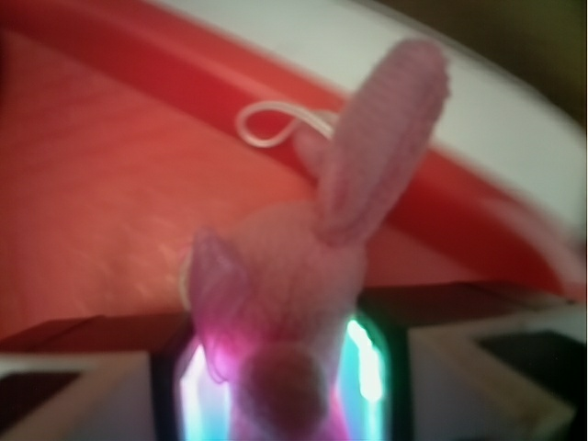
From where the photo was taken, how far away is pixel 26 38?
0.296 feet

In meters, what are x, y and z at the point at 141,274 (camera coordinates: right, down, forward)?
(-0.038, 0.014, 0.083)

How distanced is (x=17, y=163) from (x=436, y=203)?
0.402 feet

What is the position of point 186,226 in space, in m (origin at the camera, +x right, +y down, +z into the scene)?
(-0.026, 0.000, 0.085)

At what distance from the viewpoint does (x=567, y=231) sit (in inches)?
3.58

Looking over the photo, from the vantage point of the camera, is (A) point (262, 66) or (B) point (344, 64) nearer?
(A) point (262, 66)

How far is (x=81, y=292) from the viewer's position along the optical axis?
3.23 inches

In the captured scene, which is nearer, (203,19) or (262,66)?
(262,66)

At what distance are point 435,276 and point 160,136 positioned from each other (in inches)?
3.57

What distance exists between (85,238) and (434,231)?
0.099 metres

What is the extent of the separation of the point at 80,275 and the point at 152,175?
35mm

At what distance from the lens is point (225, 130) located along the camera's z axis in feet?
0.292

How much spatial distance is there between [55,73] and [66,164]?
32mm

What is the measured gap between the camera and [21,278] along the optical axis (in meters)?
0.082

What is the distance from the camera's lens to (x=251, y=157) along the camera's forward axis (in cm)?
8.9

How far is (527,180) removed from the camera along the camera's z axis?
9.3 centimetres

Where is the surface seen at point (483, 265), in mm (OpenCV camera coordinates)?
(59, 12, 85)

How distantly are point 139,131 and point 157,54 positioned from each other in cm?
2.3

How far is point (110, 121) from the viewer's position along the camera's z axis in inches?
3.50

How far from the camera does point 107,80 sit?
0.091 metres
